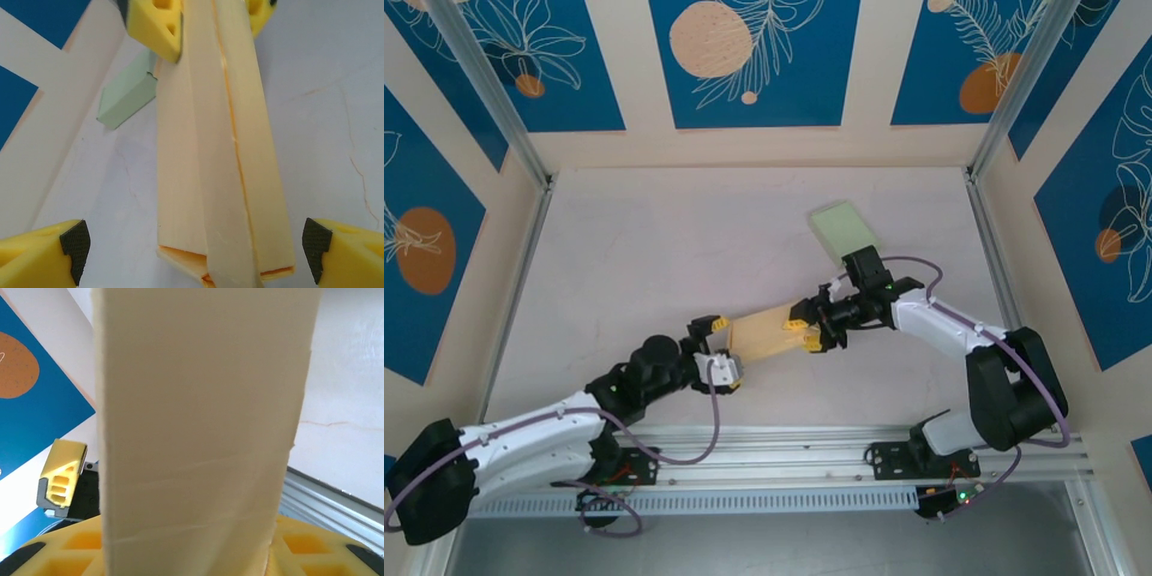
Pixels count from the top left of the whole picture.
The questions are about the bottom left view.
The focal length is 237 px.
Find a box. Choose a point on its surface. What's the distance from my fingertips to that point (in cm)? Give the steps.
Where the fingertips would meet: pixel (194, 516), depth ≈ 9.4 cm
Box: pixel (203, 408), depth ≈ 4.9 cm
Forward = object depth − fingertip depth = 4.9 − 9.4 = -4.5 cm
Right of the fingertips ≈ 0.1 cm
Down from the fingertips ≈ -3.8 cm
Total distance = √(forward² + right² + down²) = √((-4.5)² + 0.1² + (-3.8)²) = 5.9 cm
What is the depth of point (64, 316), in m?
0.601
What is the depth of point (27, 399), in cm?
60.5
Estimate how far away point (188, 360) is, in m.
0.047
